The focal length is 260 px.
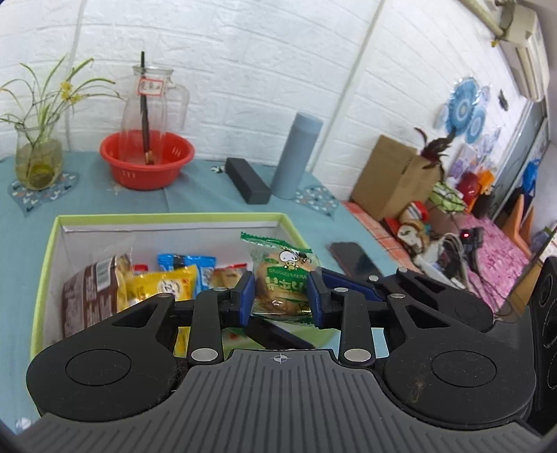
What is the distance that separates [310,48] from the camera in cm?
52.2

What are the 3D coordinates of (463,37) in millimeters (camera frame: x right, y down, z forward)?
(704, -710, 638)

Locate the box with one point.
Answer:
(49, 244)

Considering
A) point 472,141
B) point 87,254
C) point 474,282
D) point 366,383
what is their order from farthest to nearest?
point 472,141, point 474,282, point 87,254, point 366,383

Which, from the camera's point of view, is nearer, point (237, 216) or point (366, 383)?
point (366, 383)

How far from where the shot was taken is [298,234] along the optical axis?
0.310 metres

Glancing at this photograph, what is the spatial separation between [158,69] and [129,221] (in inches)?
10.95

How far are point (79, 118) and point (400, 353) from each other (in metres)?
0.622

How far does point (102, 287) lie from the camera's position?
0.566 ft

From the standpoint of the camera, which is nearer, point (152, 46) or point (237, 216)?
point (237, 216)

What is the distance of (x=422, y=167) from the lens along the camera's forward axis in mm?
736

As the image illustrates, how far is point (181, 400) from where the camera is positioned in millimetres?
43

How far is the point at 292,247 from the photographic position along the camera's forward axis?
16.6 centimetres

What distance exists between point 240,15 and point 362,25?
1.067 ft

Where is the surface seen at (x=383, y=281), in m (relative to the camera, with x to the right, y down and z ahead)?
(0.070, 0.044, 0.170)

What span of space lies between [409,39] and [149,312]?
2.907 ft

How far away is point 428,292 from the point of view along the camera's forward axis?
14.7cm

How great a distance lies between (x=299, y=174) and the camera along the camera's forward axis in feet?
1.786
